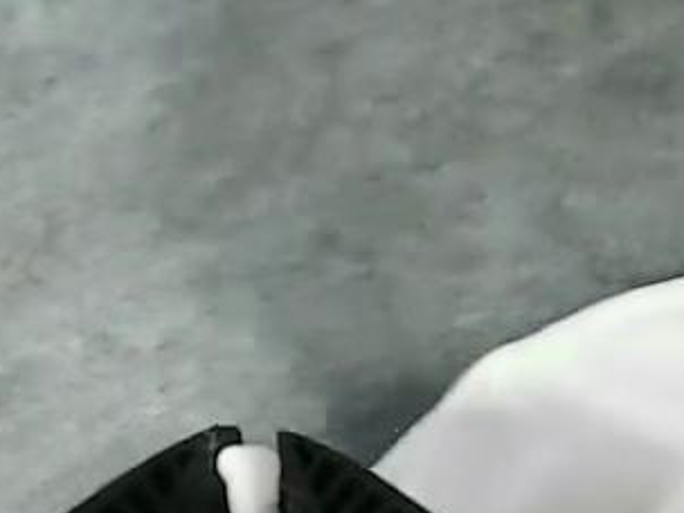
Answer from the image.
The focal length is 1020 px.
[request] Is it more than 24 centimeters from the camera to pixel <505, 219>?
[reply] no
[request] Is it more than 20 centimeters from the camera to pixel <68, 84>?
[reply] no
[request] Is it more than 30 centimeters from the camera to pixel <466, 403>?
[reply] no
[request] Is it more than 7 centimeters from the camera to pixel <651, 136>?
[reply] yes
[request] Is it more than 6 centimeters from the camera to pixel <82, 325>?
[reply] yes
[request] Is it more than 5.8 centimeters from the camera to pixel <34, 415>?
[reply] yes
